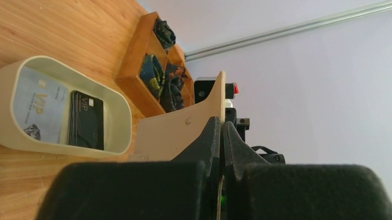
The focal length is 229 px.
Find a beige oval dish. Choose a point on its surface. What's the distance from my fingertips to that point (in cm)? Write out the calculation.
Where the fingertips would meet: pixel (223, 124), depth ≈ 14.9 cm
Beige oval dish: pixel (123, 119), depth ≈ 38.9 cm
Forward = object depth − fingertip depth = 38.9 − 14.9 = 24.0 cm
Right of the fingertips ≈ -17.3 cm
Down from the fingertips ≈ 2.3 cm
Distance = √(forward² + right² + down²) = √(24.0² + (-17.3)² + 2.3²) = 29.7 cm
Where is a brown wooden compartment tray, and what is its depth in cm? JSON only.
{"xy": [136, 56], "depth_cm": 48.1}
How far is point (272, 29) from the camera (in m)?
0.93
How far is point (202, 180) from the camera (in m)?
0.04
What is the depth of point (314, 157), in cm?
82.0
